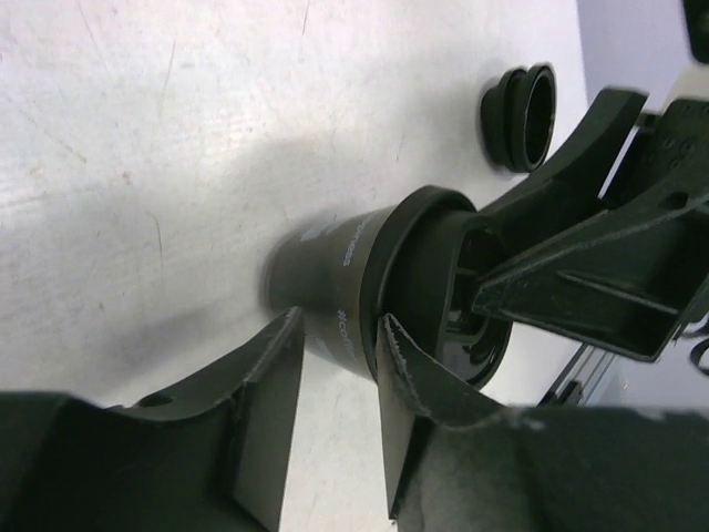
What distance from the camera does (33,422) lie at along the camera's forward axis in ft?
0.10

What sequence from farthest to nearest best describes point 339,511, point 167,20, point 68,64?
point 339,511
point 167,20
point 68,64

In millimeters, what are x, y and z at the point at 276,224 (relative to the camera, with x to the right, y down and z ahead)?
(-40, -24, 229)

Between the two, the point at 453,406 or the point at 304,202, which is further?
the point at 304,202

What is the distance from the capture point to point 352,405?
0.27m

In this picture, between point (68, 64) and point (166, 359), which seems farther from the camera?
point (166, 359)

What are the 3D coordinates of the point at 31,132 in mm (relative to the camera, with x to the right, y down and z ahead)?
(-116, -50, 156)

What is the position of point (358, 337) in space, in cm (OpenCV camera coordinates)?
(0.2, 2.4, 15.6)

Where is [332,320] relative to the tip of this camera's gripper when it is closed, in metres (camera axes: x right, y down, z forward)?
(-0.002, 0.002, 0.019)

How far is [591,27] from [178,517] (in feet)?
2.31

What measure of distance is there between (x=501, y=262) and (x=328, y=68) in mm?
152

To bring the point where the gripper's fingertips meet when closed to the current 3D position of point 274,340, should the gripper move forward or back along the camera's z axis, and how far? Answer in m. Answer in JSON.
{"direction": "back", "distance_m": 0.038}

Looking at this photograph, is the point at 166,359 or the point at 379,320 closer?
the point at 379,320

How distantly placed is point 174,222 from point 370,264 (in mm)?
96

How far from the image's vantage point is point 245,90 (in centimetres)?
21.3

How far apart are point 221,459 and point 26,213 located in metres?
0.14

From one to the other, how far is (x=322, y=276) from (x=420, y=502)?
4.76 inches

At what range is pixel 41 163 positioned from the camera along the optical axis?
0.16 metres

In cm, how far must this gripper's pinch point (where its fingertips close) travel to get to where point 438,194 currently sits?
6.0

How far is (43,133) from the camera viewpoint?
158 mm

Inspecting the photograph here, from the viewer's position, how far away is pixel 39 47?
0.512ft

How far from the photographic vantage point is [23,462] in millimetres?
31

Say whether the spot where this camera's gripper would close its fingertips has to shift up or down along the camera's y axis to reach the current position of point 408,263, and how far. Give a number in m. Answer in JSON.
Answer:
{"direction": "up", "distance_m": 0.020}

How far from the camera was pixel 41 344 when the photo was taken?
16.0cm

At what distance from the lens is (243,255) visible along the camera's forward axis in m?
0.22

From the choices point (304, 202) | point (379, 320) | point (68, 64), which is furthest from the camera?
point (304, 202)

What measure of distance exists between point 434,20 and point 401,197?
136 mm
